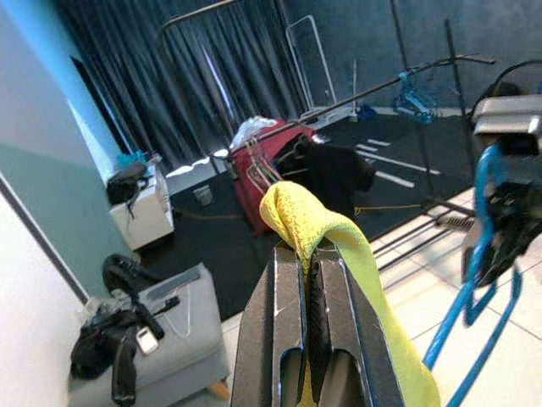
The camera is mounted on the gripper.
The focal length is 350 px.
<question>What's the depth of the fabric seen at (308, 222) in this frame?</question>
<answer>About 9.5 cm from the camera.</answer>
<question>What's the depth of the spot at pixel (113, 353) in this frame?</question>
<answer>About 106.6 cm from the camera.</answer>
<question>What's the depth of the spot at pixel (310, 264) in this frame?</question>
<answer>About 8.8 cm from the camera.</answer>
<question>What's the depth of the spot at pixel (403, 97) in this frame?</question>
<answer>About 120.7 cm from the camera.</answer>
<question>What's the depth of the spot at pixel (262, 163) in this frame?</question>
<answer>About 114.7 cm from the camera.</answer>
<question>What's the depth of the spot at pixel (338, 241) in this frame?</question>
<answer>About 10.4 cm from the camera.</answer>
